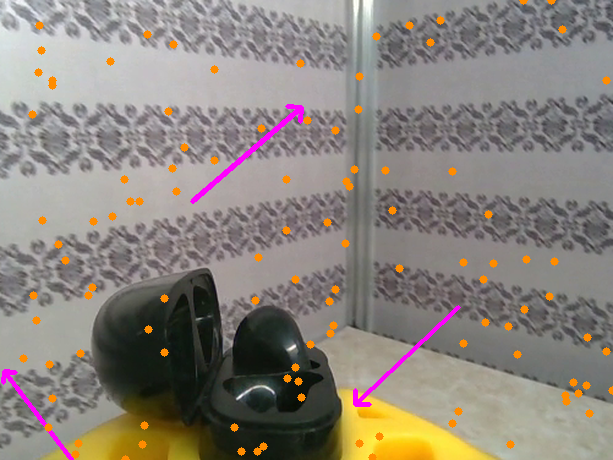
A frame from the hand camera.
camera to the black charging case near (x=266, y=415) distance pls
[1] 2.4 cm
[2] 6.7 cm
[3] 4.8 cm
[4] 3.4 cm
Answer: 2
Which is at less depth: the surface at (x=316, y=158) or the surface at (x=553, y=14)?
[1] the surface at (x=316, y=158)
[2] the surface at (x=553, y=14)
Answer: 2
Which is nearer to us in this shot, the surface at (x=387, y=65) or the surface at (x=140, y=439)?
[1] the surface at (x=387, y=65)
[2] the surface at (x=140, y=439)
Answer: 2
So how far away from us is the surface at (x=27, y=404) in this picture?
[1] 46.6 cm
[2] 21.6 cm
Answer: 1
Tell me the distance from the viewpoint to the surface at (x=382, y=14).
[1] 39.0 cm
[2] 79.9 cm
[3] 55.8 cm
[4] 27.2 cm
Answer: 2
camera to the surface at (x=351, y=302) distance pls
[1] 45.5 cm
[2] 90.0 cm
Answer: 2
